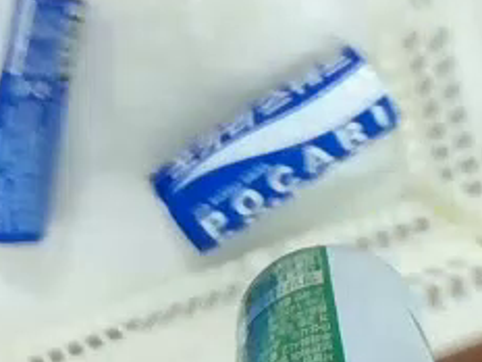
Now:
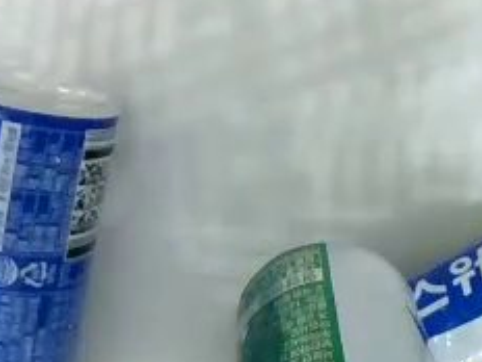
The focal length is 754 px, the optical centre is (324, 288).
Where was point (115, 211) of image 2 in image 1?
[80, 63]
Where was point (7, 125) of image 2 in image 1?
[27, 0]
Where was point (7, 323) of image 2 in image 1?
[22, 122]
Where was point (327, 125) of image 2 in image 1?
[210, 7]
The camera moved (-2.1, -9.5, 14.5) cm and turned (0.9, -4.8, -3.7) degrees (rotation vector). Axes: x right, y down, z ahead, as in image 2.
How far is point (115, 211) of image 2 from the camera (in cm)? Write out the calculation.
Match in image 1: (80, 63)
Lens distortion: too large to triangulate
Estimated depth ≈ 24.9 cm
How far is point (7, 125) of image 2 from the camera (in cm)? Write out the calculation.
Match in image 1: (27, 0)
Lens distortion: too large to triangulate
Estimated depth ≈ 19.6 cm
